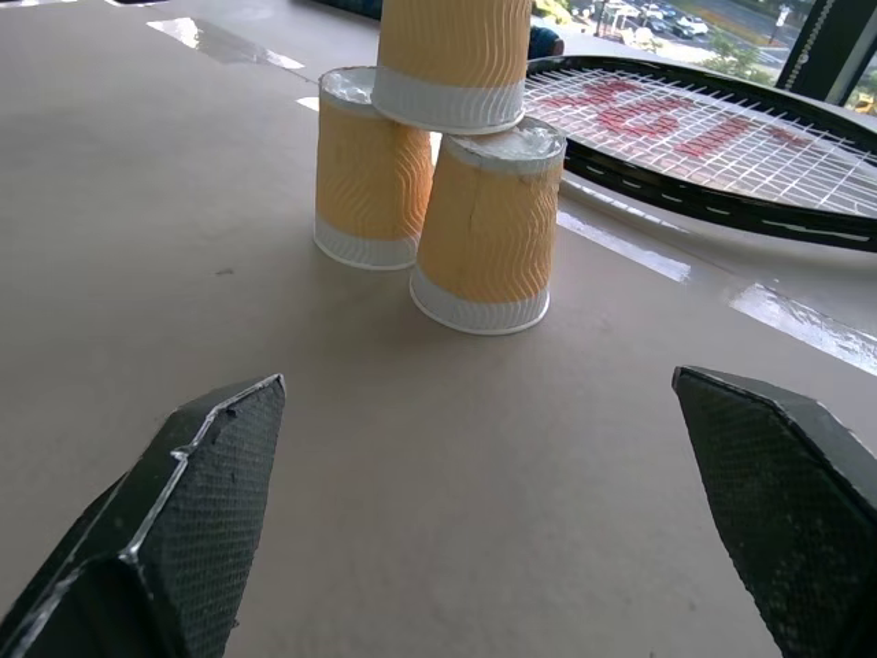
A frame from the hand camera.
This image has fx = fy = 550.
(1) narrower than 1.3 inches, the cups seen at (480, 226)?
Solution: no
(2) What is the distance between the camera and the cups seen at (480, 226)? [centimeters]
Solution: Around 23.3 centimeters.
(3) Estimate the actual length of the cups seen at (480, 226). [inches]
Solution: About 3.5 inches, I think.
